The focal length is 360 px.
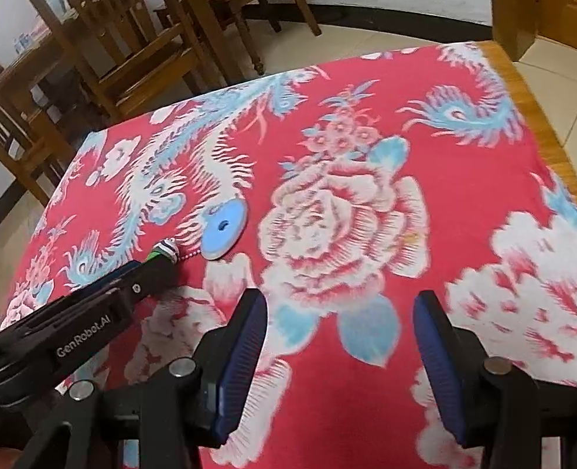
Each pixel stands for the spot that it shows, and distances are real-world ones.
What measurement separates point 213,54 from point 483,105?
1271mm

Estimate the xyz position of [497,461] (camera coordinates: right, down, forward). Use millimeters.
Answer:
(36, 43, 48)

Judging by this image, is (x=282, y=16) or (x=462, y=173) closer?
(x=462, y=173)

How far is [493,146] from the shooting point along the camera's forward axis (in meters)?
0.213

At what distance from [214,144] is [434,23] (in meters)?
1.328

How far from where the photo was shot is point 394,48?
133.3 centimetres

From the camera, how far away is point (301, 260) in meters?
0.221

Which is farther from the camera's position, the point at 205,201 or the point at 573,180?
the point at 205,201

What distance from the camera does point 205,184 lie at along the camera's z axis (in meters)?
0.301

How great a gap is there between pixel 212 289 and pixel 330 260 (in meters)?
0.081

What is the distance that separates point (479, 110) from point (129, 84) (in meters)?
1.065

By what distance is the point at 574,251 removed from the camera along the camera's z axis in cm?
15.1

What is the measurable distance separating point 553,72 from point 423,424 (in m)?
1.345

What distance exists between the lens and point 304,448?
6.15 inches

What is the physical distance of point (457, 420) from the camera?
0.067 metres

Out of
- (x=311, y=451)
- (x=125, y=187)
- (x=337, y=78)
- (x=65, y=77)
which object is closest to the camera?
(x=311, y=451)

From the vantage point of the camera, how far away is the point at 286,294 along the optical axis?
211 mm

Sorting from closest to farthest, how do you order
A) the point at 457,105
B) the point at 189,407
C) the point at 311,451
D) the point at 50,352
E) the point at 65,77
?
the point at 189,407 → the point at 50,352 → the point at 311,451 → the point at 457,105 → the point at 65,77

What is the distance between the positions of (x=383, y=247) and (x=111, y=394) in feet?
0.544

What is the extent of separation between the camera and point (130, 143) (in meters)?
0.408

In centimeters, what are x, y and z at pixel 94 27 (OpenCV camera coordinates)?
(-57.4, -55.6, 78.8)

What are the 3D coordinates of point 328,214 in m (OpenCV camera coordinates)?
(0.026, -0.013, 0.234)
